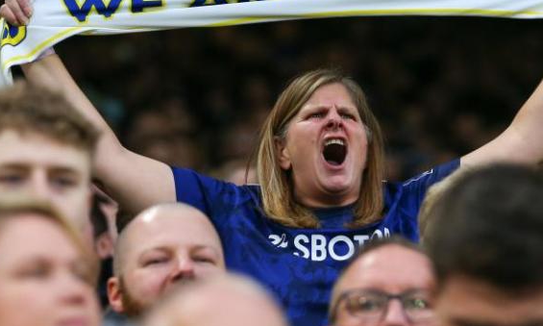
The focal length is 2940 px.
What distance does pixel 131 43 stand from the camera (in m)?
23.3

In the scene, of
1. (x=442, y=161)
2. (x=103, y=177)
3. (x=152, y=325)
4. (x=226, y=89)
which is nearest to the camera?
(x=152, y=325)

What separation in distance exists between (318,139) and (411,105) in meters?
14.1

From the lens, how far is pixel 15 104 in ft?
22.8

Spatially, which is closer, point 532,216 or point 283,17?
point 532,216

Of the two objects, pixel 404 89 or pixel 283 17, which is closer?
pixel 283 17

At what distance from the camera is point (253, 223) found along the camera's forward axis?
9.86 m

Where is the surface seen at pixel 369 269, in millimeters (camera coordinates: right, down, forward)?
(247, 269, 7400)

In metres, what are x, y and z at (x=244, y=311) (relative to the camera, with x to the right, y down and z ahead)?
(-0.05, 0.26, 5.13)

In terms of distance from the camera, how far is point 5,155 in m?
6.85

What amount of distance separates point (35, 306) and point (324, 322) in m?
3.94

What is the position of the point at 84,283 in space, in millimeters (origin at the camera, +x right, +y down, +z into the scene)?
(-367, 235, 5755)

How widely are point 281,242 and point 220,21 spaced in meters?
0.96

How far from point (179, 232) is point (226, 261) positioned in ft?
3.52

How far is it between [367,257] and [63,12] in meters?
2.80

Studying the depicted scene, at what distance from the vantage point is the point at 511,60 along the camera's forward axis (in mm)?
27777

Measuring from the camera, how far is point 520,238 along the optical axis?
5.51 metres

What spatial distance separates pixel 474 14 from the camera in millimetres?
10591

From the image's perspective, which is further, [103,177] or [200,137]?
[200,137]

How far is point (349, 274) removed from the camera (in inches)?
295

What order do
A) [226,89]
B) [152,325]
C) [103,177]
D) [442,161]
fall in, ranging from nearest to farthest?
[152,325] → [103,177] → [442,161] → [226,89]

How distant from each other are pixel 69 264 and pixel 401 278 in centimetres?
180

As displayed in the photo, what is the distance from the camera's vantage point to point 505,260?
18.0 feet
